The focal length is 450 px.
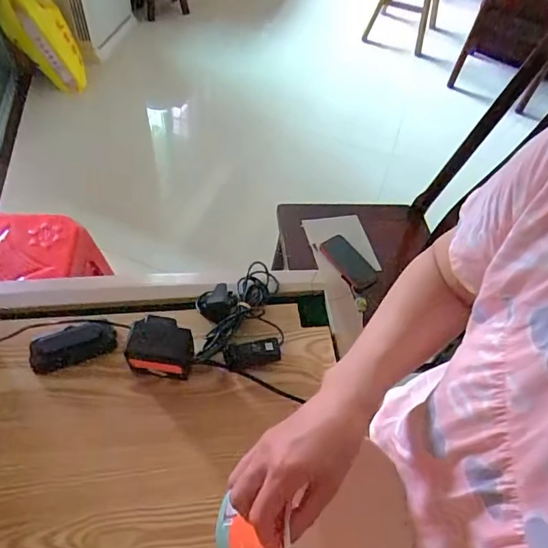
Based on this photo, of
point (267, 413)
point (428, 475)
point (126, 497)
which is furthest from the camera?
point (267, 413)

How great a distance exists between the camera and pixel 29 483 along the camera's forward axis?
53.2cm

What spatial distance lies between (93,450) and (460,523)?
0.415 metres

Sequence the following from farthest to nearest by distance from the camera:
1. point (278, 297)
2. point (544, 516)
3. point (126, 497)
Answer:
point (278, 297) → point (126, 497) → point (544, 516)

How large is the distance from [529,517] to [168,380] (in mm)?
438

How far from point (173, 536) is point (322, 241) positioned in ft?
2.651

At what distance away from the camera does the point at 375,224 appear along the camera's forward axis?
1.237 metres

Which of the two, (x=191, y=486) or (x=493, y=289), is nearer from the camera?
(x=493, y=289)

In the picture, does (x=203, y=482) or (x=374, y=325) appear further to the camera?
(x=203, y=482)

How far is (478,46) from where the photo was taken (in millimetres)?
2391

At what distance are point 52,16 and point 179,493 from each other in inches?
90.72

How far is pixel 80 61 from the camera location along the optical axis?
8.225 feet

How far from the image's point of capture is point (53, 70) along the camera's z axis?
235.0 cm

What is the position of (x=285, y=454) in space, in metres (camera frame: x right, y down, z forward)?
(0.009, 0.134, 0.342)

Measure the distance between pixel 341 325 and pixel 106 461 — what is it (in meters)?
0.365

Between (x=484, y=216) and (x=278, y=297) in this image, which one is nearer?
(x=484, y=216)

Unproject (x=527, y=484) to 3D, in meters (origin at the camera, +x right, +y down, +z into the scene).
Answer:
(0.159, 0.132, 0.291)

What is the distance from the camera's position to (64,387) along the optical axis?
598mm

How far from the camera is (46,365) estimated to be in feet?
1.985

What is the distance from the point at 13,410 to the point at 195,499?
25.6cm

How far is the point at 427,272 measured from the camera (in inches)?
18.14

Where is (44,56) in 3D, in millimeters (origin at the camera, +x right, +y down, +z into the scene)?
(-1136, -1076, 2201)

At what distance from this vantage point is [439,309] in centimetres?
43.7
